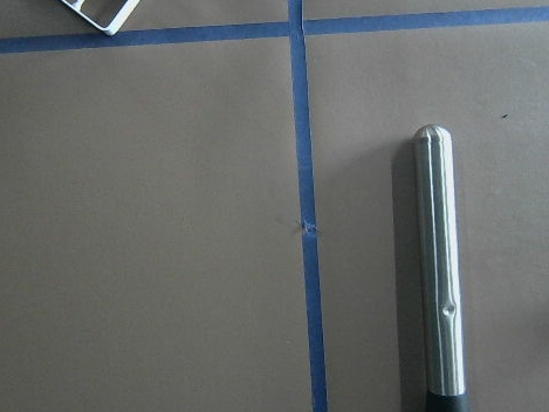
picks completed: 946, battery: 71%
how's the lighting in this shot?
it's fairly dim and soft, with a shadow to the left of the metal rod.
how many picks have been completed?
946 picks
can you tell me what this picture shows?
a shiny metal rod with a dark end lies on a brownish-grey surface marked with blue tape lines, with part of a white object at the top left edge.
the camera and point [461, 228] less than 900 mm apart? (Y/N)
Y
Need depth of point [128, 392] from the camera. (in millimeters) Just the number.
370
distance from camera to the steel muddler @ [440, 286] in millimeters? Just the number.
353
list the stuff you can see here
metal rod with a dark end, blue tape, part of a white object, brownish-grey surface
